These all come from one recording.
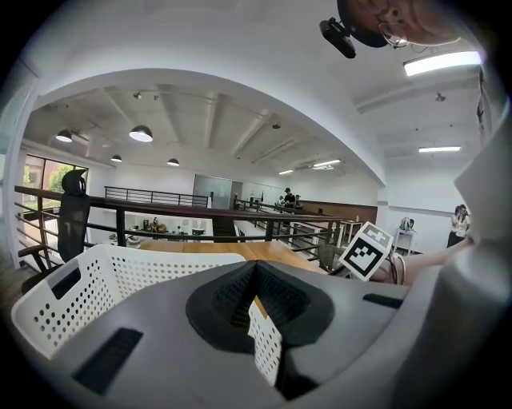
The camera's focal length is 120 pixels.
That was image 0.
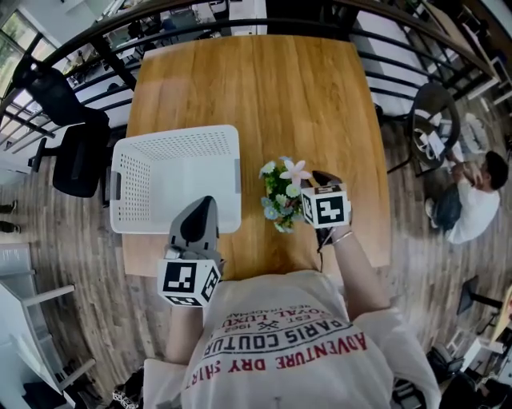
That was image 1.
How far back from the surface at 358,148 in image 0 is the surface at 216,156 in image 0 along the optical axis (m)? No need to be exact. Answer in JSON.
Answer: {"answer_m": 4.2}
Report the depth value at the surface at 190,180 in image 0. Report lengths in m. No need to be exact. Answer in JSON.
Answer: {"answer_m": 5.9}
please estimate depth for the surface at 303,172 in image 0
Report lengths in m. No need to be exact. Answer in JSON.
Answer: {"answer_m": 5.9}
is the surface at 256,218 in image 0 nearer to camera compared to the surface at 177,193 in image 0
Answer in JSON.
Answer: {"answer": true}
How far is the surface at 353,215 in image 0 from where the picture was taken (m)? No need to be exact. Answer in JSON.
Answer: {"answer_m": 4.0}
